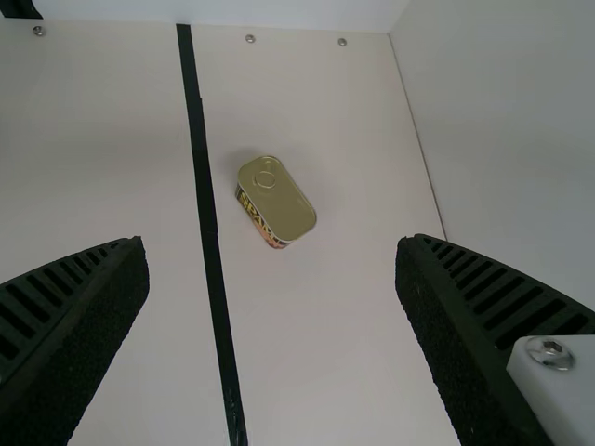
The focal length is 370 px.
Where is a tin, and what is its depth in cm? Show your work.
Pixel: (278, 200)
Endpoints: (247, 163), (299, 238)
Apparent size = sqrt((299 - 247)^2 + (238 - 163)^2) = 91 px
Real size: about 10.1 cm
Depth = focal length * real size / apparent size = 370 * 10.1 / 91 = 41.1 cm
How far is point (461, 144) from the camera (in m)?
0.462
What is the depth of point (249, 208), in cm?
41.1
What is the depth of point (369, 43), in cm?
56.5
